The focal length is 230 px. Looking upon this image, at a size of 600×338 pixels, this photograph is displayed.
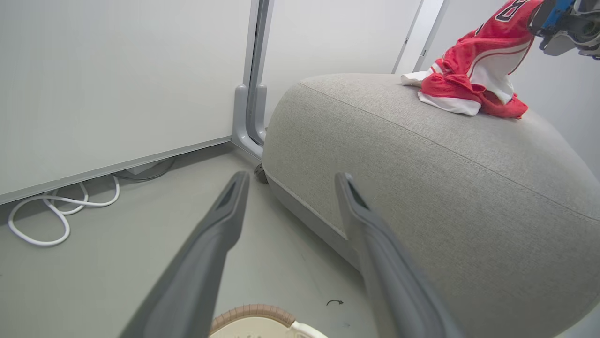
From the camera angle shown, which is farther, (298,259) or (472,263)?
(298,259)

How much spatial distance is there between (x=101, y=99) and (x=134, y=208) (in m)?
0.242

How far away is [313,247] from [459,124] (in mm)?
378

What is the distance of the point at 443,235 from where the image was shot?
0.971ft

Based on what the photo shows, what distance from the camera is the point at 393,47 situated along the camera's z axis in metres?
1.274

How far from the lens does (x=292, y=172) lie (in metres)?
0.466

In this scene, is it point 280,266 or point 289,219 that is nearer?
point 280,266

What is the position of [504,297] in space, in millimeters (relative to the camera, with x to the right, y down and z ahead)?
(248, 164, 262)

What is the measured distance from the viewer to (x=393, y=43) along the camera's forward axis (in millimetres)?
1257

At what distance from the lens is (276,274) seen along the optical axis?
0.454 m

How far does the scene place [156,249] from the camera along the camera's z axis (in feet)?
1.458

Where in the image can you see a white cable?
(61,211)

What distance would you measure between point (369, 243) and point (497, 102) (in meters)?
0.464

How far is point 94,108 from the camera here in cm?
42.4

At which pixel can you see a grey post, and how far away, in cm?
[251, 118], 74.9 cm

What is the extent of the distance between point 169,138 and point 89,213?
0.764ft

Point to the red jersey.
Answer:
(492, 56)

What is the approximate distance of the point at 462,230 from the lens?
280 millimetres

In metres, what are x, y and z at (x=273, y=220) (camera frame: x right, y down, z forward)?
(-0.065, 0.146, 0.569)
